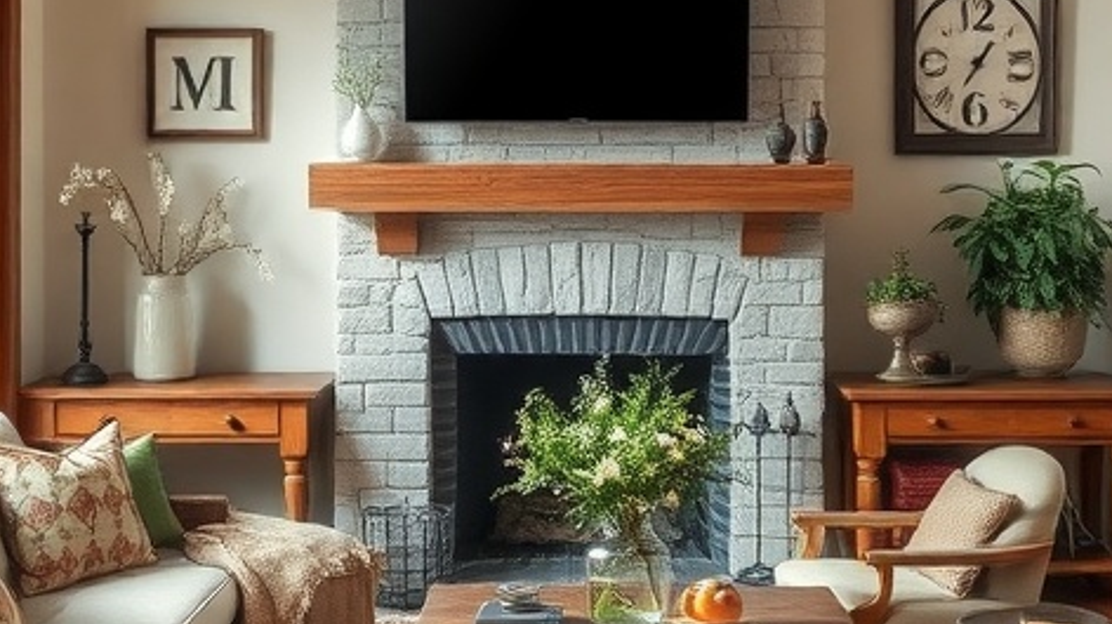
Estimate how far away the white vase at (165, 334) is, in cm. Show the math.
Endpoints: (165, 275), (165, 382)
True span ≈ 35.0 cm
Span in pixels = 382 - 275 = 107 px
Focal length ≈ 1950 px
Depth = focal length × true span / span in pixels = 1950 × 35.0 / 107 = 637.9 cm
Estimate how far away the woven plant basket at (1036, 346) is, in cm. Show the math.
Endpoints: (997, 342), (1086, 342)
True span ≈ 29.6 cm
Span in pixels = 1086 - 997 = 89 px
Depth = focal length × true span / span in pixels = 1950 × 29.6 / 89 = 648.5 cm
